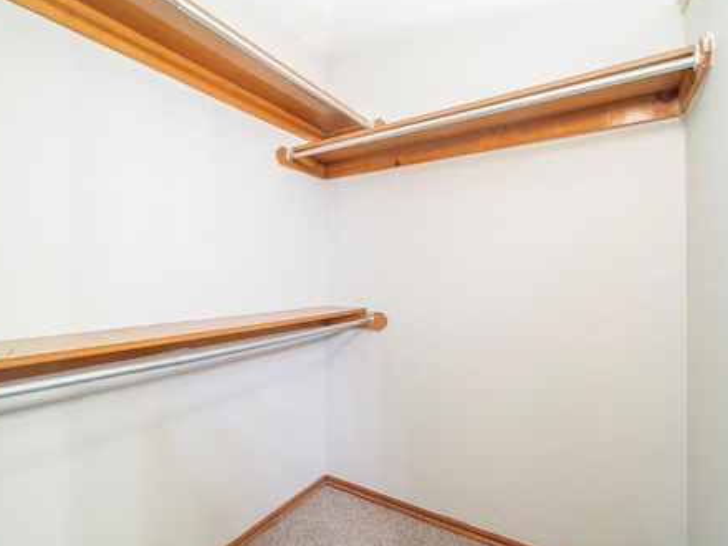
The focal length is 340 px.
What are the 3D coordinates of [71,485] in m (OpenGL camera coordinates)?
(-0.82, -0.59, -0.88)

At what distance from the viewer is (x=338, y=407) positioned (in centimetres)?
175

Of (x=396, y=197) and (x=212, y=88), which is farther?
(x=396, y=197)

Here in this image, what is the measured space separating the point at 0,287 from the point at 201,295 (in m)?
0.53

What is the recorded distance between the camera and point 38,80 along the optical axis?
846 mm

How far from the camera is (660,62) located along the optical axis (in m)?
0.94

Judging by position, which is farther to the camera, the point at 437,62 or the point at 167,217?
the point at 437,62

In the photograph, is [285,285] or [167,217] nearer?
[167,217]

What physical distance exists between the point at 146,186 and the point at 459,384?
1397 millimetres

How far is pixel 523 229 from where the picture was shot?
4.39 ft

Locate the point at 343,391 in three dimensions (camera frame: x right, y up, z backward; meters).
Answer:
(-0.12, -0.62, -1.74)

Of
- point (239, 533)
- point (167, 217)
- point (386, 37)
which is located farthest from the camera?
point (386, 37)

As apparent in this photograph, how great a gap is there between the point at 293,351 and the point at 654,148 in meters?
1.56

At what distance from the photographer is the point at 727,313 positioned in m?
0.79

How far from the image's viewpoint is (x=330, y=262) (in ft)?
5.91

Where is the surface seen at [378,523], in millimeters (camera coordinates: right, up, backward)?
(51, -1115, -1488)

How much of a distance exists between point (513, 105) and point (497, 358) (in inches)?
36.1

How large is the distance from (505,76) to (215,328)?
1.44m

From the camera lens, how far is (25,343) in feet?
2.53

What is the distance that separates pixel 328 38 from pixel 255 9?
1.32ft

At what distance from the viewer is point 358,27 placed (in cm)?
165

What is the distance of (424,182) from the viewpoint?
1532 millimetres

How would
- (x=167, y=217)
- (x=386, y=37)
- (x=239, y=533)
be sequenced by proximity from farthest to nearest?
(x=386, y=37), (x=239, y=533), (x=167, y=217)
